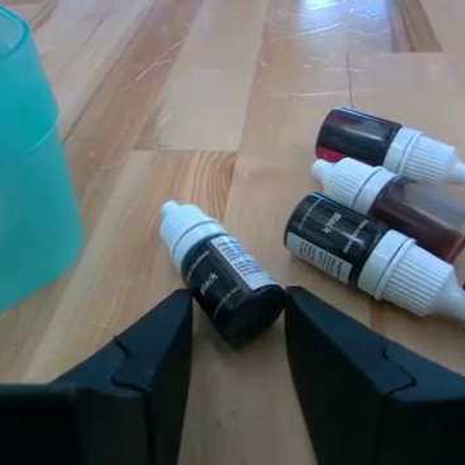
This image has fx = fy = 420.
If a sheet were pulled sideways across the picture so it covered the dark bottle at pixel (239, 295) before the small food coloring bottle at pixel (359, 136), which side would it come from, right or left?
left

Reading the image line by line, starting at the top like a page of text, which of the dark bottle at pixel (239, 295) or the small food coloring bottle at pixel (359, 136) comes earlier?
the small food coloring bottle

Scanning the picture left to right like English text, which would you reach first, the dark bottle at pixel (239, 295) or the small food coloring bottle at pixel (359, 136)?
the dark bottle

